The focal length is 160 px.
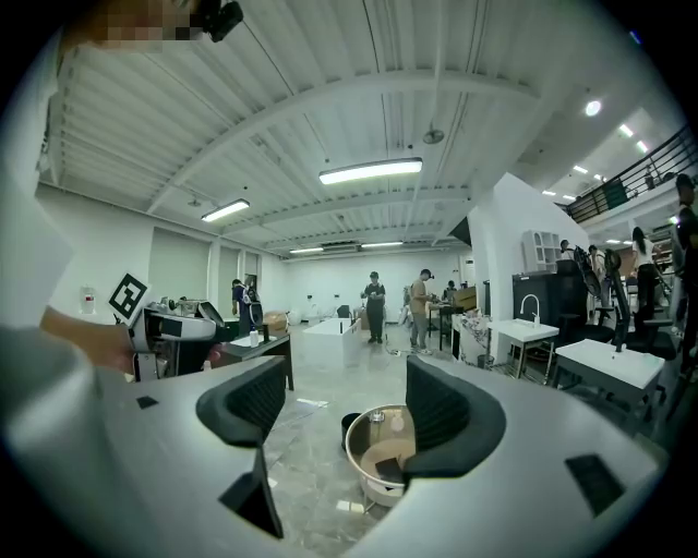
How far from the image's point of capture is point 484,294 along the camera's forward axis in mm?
2427

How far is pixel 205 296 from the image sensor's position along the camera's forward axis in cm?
359.6

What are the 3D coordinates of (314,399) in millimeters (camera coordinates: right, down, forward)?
(-350, 1430, 1650)

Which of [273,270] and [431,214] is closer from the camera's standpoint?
[431,214]

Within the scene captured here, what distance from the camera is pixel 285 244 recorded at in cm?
485.6

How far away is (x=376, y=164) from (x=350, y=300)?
3823 mm

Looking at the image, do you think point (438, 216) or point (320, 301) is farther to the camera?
point (320, 301)

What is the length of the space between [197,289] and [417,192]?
17.267 ft

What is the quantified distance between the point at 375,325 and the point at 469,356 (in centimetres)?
202.8

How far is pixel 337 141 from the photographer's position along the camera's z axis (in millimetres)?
1588

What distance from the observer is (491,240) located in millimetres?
1838

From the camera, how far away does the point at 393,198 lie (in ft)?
8.66

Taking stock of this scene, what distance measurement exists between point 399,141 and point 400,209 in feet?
6.29

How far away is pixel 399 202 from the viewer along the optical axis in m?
2.61

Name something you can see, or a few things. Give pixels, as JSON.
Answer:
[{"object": "container", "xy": [347, 426]}, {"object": "tub", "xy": [371, 489]}]

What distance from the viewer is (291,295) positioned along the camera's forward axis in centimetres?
516.9

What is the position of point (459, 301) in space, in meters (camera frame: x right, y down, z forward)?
(2.436, 0.514, 3.062)

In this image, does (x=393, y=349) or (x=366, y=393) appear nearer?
(x=366, y=393)
